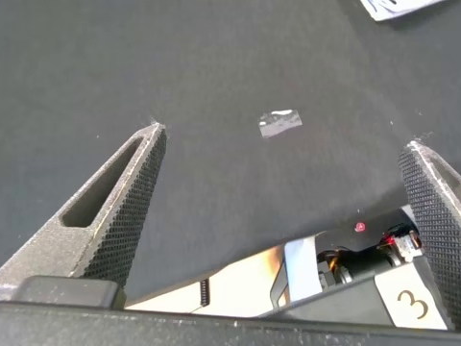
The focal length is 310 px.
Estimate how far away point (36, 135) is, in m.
0.44
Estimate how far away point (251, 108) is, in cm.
44.4
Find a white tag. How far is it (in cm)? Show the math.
Pixel: (407, 298)
Opposite edges: (388, 312), (430, 293)
Size in pixels = √((430 − 388)² + (312 − 293)²) = 46 px
Actual size ≈ 5.3 cm
Distance from the camera = focal length × actual size / size in pixels = 310 × 5.3 / 46 = 35.7 cm
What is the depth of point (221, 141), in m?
0.43
